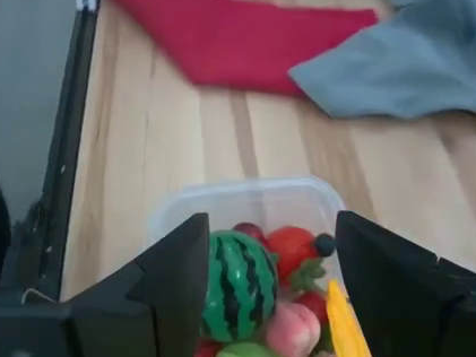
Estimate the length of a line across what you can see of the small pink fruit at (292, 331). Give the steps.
Physical size: about 2.8 cm
Endpoints: (269, 323), (317, 341)
Size in the image = sqrt((317 - 269)^2 + (341 - 323)^2) = 51 px
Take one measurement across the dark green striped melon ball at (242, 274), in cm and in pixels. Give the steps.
Physical size: about 5.5 cm
Endpoints: (236, 340), (246, 235)
Size in the image = sqrt((246 - 236)^2 + (340 - 235)^2) = 105 px
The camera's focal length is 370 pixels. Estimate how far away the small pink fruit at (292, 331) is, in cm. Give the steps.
Distance = focal length * physical size / size in the image = 370 * 2.8 / 51 = 20.3 cm
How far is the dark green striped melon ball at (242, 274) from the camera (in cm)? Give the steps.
Distance = focal length * physical size / size in the image = 370 * 5.5 / 105 = 19.4 cm
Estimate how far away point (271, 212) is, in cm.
25.6
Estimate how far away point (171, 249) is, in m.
0.080
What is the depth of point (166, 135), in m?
0.308
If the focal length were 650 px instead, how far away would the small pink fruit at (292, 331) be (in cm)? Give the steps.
Distance = focal length * physical size / size in the image = 650 * 2.8 / 51 = 35.7 cm
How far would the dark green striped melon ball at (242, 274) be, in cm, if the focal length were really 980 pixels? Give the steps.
Distance = focal length * physical size / size in the image = 980 * 5.5 / 105 = 51.3 cm
